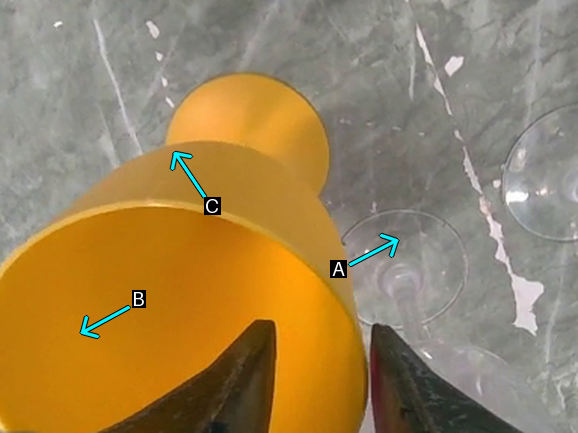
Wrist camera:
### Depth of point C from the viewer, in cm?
15.4cm

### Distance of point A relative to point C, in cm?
16.1cm

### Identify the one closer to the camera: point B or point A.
point B

